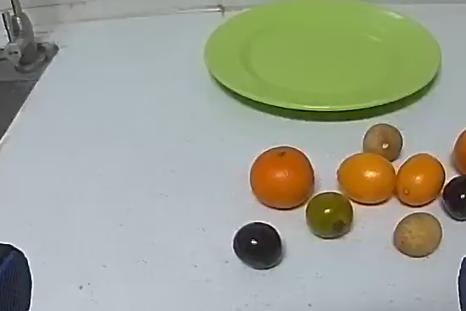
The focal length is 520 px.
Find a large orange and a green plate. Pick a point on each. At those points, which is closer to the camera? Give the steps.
Large orange: pixel (281, 174), depth: about 31.8 cm
Green plate: pixel (295, 55), depth: about 49.7 cm
Depths: 31.8 < 49.7
Answer: large orange
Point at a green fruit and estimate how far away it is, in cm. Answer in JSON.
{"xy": [328, 212], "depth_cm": 29.7}
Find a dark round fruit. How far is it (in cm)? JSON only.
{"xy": [464, 197], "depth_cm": 29.8}
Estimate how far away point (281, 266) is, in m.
0.291
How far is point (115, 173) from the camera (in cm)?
37.1
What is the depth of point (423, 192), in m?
0.311
